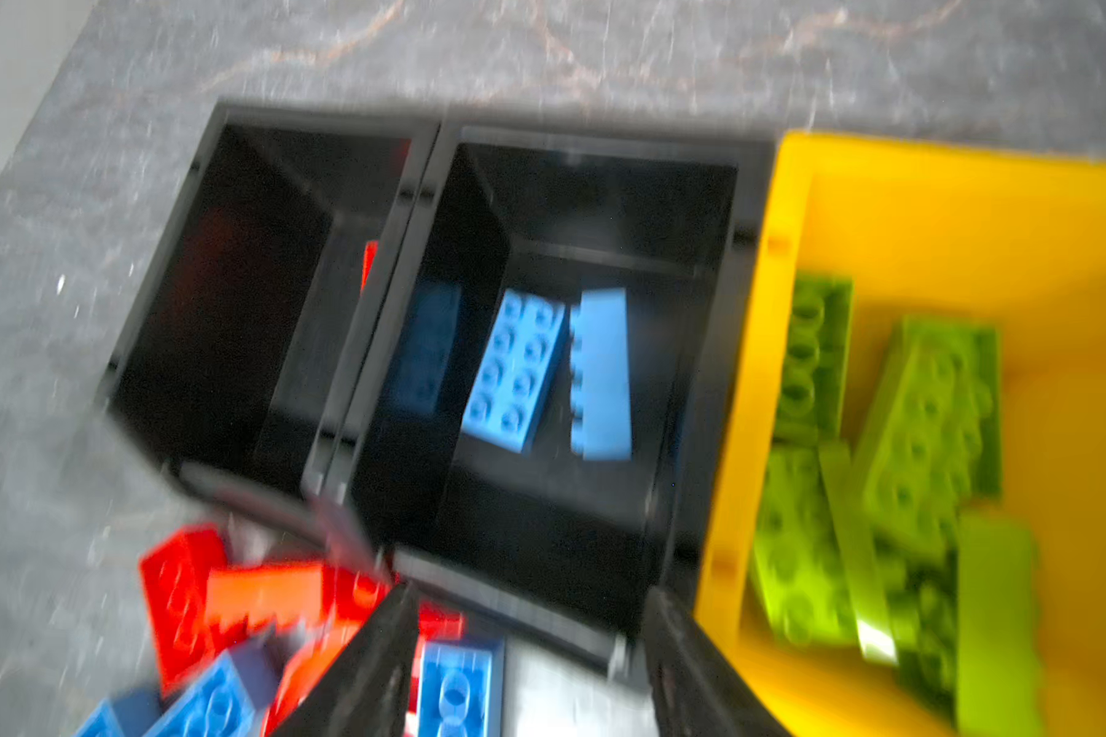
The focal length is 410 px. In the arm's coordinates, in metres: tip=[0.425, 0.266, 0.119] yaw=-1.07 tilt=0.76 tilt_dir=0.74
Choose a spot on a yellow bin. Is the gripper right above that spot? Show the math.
Yellow bin: pixel (1009, 239)
Where the gripper would land: (577, 544)
Gap right in the picture ≈ 0.146 m
Gap up in the picture ≈ 0.093 m
Picture right, in the arm's axes = (cos(yaw), sin(yaw)) = (cos(-1.07), sin(-1.07)) = (0.480, -0.877)
Picture up, in the arm's axes = (-sin(yaw), cos(yaw)) = (0.877, 0.480)
Move = gap right · picture right + gap up · picture up = 0.146 · (0.480, -0.877) + 0.093 · (0.877, 0.480) = (0.152, -0.083) m
New position = tip + move = (0.425, 0.266) + (0.152, -0.083) = (0.577, 0.183) m
Distance to move = √(0.152² + (-0.083)²) = 0.173 m
Lined up (within 0.02 m)? 0.173 ≥ 0.02, so no
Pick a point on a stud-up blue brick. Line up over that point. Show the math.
Stud-up blue brick: pixel (502, 416)
Where the gripper would land: (577, 544)
Gap right in the picture ≈ -0.029 m
Gap up in the picture ≈ 0.053 m
Picture right, in the arm's axes = (cos(yaw), sin(yaw)) = (cos(-1.07), sin(-1.07)) = (0.480, -0.877)
Picture up, in the arm's axes = (-sin(yaw), cos(yaw)) = (0.877, 0.480)
Move = gap right · picture right + gap up · picture up = -0.029 · (0.480, -0.877) + 0.053 · (0.877, 0.480) = (0.033, 0.051) m
New position = tip + move = (0.425, 0.266) + (0.033, 0.051) = (0.458, 0.317) m
Distance to move = √(0.033² + 0.051²) = 0.061 m
Lined up already (within 0.02 m)? 0.061 ≥ 0.02, so no
